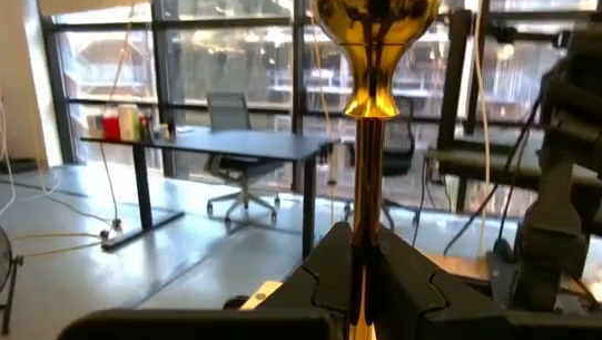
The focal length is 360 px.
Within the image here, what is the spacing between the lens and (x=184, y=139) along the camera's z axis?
2358 mm

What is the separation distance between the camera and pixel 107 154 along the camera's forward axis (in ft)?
13.350

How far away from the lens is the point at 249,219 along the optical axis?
10.356ft

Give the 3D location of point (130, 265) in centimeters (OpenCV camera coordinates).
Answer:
(-109.5, 61.9, 237.5)

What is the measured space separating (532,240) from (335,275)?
1.760 ft

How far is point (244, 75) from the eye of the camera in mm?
3644

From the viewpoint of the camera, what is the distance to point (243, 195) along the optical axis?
3.251 meters

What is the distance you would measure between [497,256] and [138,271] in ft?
7.284

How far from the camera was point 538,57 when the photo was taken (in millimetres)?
2621

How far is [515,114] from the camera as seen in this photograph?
108.34 inches

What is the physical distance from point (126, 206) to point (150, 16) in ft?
6.524

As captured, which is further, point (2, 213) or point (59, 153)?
point (59, 153)

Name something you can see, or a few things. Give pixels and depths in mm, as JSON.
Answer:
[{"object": "slim brass candlestick", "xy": [374, 38], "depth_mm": 76}]

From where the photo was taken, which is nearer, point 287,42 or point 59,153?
point 287,42

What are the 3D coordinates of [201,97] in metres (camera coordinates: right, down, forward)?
(-1.033, -0.759, 3.862)

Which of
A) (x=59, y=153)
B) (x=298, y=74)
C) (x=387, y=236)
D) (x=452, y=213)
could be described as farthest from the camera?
(x=59, y=153)

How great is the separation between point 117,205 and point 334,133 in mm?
2087

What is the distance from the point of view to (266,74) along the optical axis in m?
3.559
